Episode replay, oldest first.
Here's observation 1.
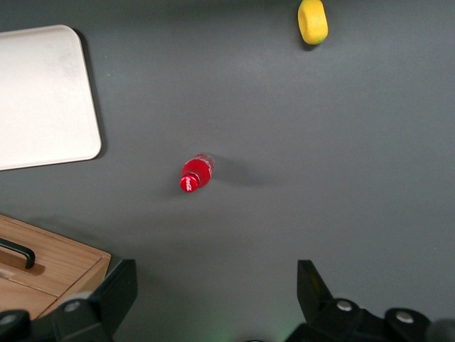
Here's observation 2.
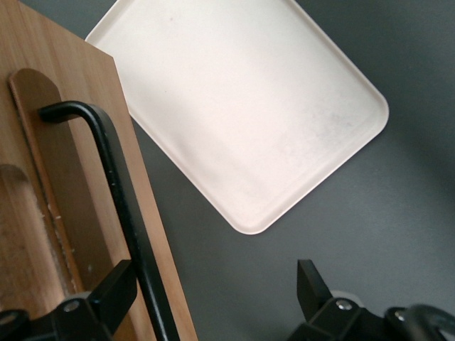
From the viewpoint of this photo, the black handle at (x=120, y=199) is 0.14 meters away.
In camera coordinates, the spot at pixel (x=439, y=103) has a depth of 0.35 meters.
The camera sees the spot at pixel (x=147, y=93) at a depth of 0.40 meters.
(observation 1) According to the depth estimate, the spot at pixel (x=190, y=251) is 0.62 meters from the camera.
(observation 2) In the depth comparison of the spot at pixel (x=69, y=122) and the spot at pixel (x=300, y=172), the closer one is the spot at pixel (x=69, y=122).
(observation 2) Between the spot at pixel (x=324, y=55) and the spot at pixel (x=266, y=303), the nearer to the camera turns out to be the spot at pixel (x=324, y=55).
